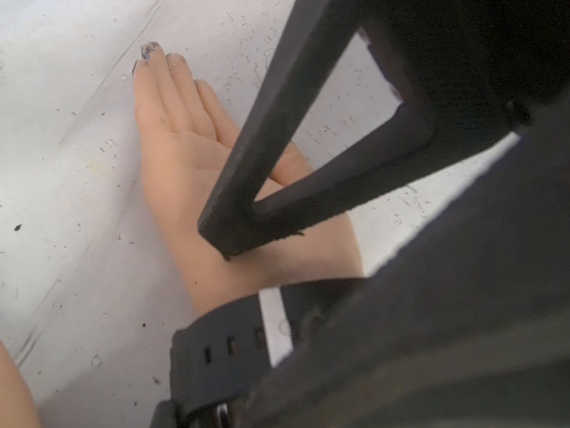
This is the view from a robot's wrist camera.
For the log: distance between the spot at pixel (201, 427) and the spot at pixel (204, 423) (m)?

0.002

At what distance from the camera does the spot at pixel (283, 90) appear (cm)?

7.8

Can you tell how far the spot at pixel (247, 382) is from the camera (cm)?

8.4

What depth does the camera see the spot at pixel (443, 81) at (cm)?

9.3

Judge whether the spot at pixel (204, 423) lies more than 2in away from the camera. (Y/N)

Y.

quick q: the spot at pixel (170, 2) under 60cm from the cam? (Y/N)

Y.

